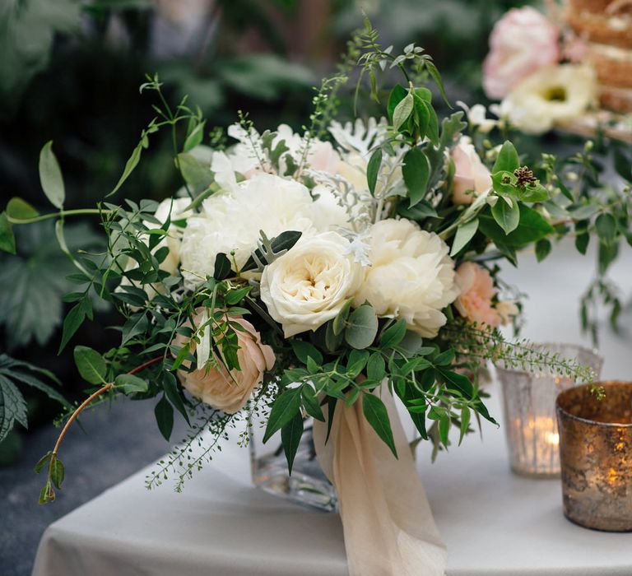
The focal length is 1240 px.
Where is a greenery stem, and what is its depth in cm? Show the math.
Position in the image: (92, 398)
Endpoints: (51, 458), (161, 356)
Size in pixels = √((161 - 51)² + (458 - 356)²) = 150 px
Physical size ≈ 9.4 cm
Distance from the camera = focal length × physical size / size in pixels = 1240 × 9.4 / 150 = 77.7 cm
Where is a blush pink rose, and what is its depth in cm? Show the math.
Position in the image: (235, 381)
Endpoints: (197, 397), (265, 344)
Size in pixels = √((265 - 197)² + (397 - 344)²) = 86 px
Physical size ≈ 5.6 cm
Distance from the camera = focal length × physical size / size in pixels = 1240 × 5.6 / 86 = 80.7 cm
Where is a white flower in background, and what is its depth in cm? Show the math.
Position in the image: (248, 221)
Endpoints: (180, 251), (330, 198)
Size in pixels = √((330 - 180)² + (251 - 198)²) = 159 px
Physical size ≈ 10.5 cm
Distance from the camera = focal length × physical size / size in pixels = 1240 × 10.5 / 159 = 81.9 cm
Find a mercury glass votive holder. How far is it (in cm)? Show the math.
Position in the image: (537, 411)
Endpoints: (518, 473), (559, 345)
Size in pixels = √((559 - 518)² + (473 - 345)²) = 134 px
Physical size ≈ 10.1 cm
Distance from the camera = focal length × physical size / size in pixels = 1240 × 10.1 / 134 = 93.5 cm
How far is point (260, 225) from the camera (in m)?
0.811
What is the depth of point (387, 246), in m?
0.805
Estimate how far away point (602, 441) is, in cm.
82.8
